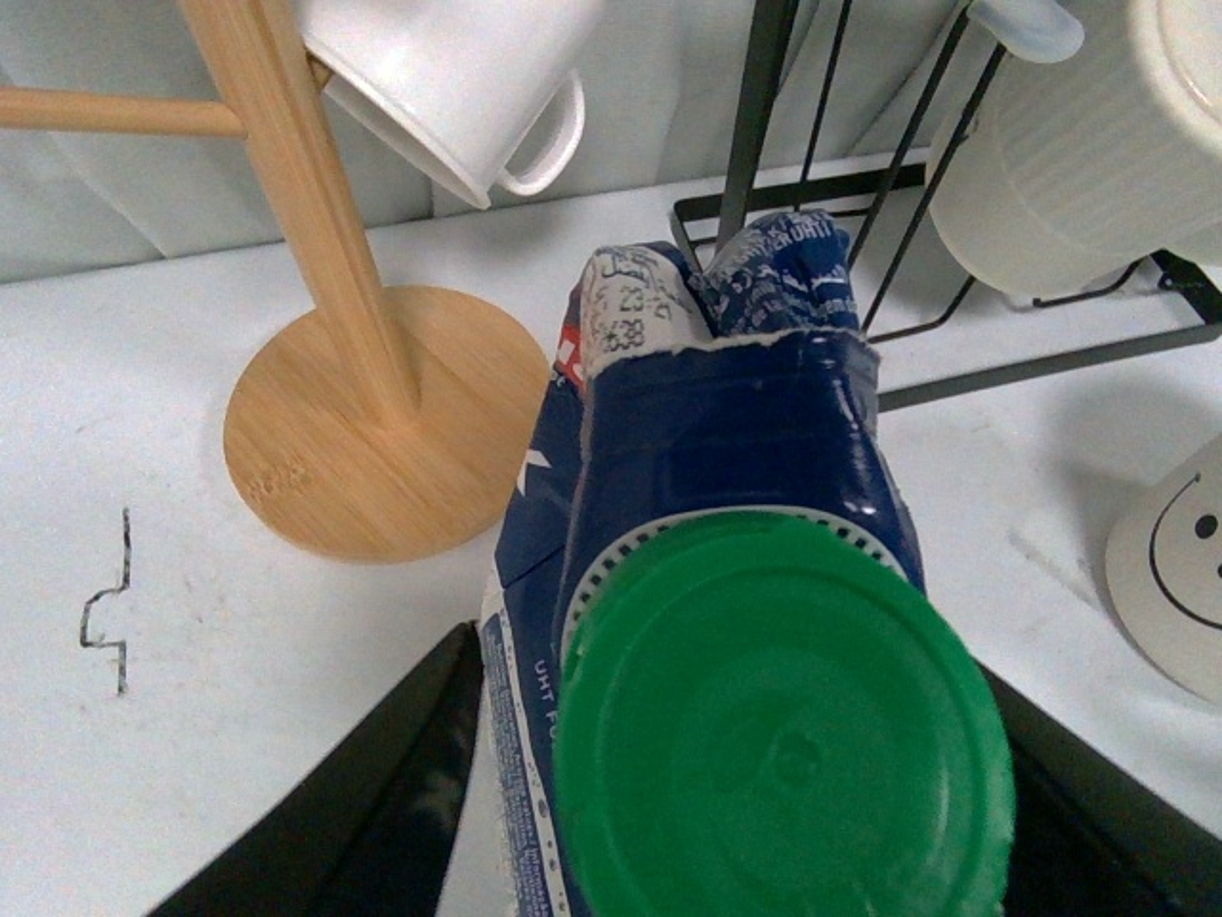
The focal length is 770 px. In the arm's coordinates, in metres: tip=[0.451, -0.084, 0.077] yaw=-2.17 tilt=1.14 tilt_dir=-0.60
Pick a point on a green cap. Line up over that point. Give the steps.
Green cap: at (783, 736)
Going straight down, the gripper lands at: (677, 630)
Gap right in the image ~ 0.002 m
Gap up in the image ~ -0.025 m
Image right, in the arm's axes = (cos(yaw), sin(yaw)) = (cos(-2.17), sin(-2.17)) = (-0.564, -0.826)
Image up, in the arm's axes = (-sin(yaw), cos(yaw)) = (0.826, -0.564)
Move = gap right * image right + gap up * image up = 0.002 * (-0.564, -0.826) + (-0.025) * (0.826, -0.564) = (-0.022, 0.012) m
New position = tip + move = (0.451, -0.084) + (-0.022, 0.012) = (0.429, -0.072) m
Length of the move = sqrt((-0.022)**2 + 0.012**2) = 0.025 m
Lined up to begin with (within 0.02 m)? 0.025 >= 0.02, so no
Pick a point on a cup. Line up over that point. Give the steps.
Cup: at (447, 77)
Going straight down, the gripper lands at: (677, 630)
Gap right in the image ~ -0.050 m
Gap up in the image ~ 0.143 m
Image right, in the arm's axes = (cos(yaw), sin(yaw)) = (cos(-2.17), sin(-2.17)) = (-0.564, -0.826)
Image up, in the arm's axes = (-sin(yaw), cos(yaw)) = (0.826, -0.564)
Move = gap right * image right + gap up * image up = -0.050 * (-0.564, -0.826) + 0.143 * (0.826, -0.564) = (0.146, -0.039) m
New position = tip + move = (0.451, -0.084) + (0.146, -0.039) = (0.597, -0.123) m
Length of the move = sqrt(0.146**2 + (-0.039)**2) = 0.151 m
Lined up to begin with (within 0.02 m)? 0.151 >= 0.02, so no
